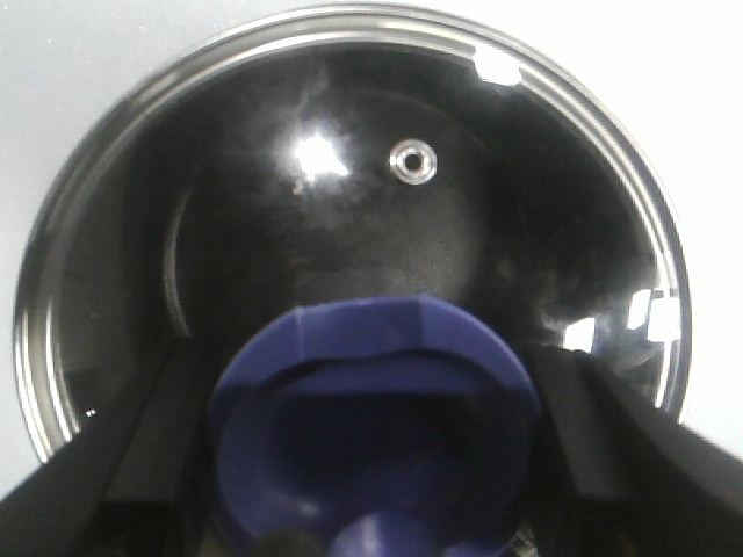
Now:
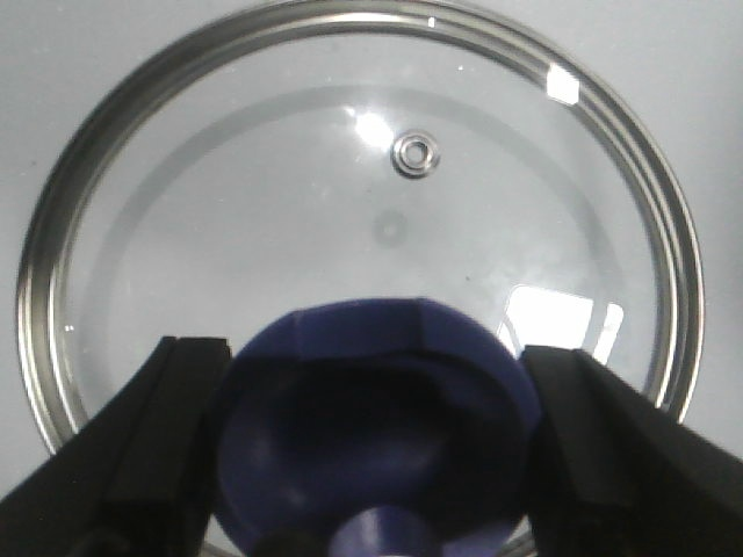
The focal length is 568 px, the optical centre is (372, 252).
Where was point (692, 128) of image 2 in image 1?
[15, 214]
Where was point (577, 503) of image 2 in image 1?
on the gripper
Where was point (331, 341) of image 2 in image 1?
moved
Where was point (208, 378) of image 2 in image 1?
on the gripper
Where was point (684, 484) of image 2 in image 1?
on the gripper
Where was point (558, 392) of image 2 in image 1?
on the gripper
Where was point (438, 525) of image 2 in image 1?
on the gripper
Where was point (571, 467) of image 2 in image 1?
on the gripper
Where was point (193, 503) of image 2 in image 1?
on the gripper
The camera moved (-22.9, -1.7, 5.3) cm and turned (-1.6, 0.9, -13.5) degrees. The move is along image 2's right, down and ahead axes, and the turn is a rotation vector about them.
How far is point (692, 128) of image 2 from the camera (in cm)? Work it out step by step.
In image 1: (15, 214)
Lens distortion: small
Without the rotation = (15, 214) rotated by (1.6, -0.9, 13.5) degrees = (22, 113)
Disparity in x = 22 - 692 = -670 px
Pixels from centre = 22 - 372 = -350 px
Depth = (focal length * move right - pixels from centre * move ahead) / disparity = (568 * (-22.9) - (-350) * 5.3) / (-670) = (-13007.2 - (-1855)) / (-670) = -11152.2 / (-670) = 16.6 cm
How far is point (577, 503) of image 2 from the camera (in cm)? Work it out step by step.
In image 1: it moves with the camera, so can't triangulate
Estimated depth ≈ 7.7 cm
